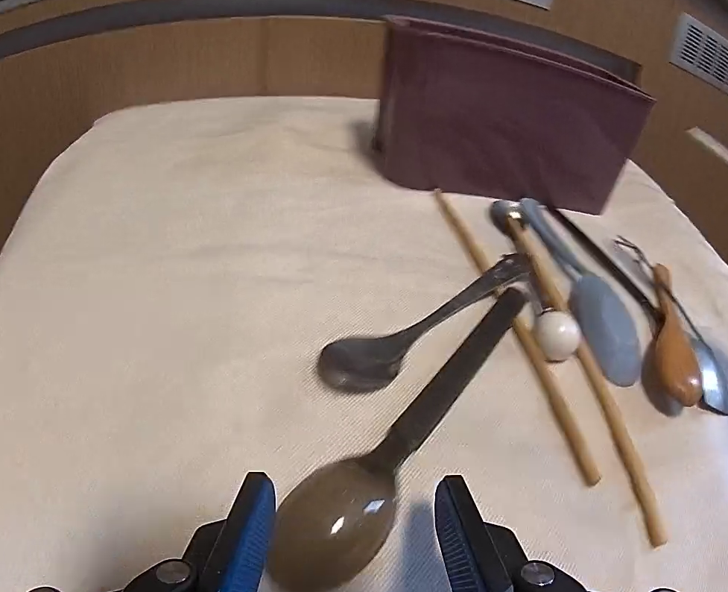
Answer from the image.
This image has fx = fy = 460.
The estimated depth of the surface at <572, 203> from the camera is 0.31 metres.
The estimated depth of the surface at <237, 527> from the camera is 0.08 metres.
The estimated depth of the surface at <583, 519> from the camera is 0.13 metres.
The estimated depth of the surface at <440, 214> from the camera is 0.27 metres.
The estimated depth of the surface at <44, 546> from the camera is 0.10 metres.
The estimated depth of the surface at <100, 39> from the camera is 0.35 metres.
